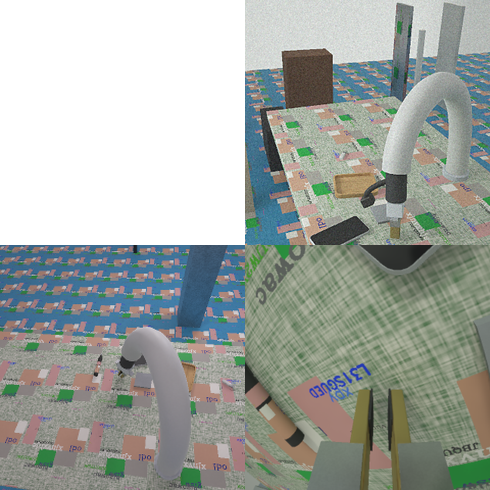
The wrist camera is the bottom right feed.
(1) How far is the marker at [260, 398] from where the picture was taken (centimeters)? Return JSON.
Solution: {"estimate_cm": 13.8}
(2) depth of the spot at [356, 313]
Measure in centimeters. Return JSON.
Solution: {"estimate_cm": 8.6}
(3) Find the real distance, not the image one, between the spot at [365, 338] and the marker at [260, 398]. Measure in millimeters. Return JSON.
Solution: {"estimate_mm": 111}
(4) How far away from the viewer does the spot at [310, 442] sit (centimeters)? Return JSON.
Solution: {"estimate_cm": 17.4}
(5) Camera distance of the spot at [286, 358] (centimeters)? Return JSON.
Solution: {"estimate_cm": 11.8}
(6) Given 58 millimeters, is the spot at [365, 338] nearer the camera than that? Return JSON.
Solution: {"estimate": false}
